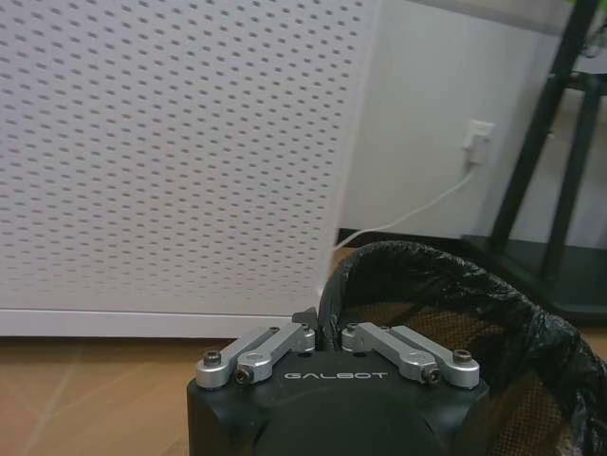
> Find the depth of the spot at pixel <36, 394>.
approximately 50.5 cm
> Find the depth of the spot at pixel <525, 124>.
approximately 113.2 cm
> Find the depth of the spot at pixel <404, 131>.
approximately 106.9 cm
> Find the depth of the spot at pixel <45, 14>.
approximately 37.9 cm
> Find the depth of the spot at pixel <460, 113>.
approximately 108.0 cm
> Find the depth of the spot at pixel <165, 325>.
approximately 54.5 cm
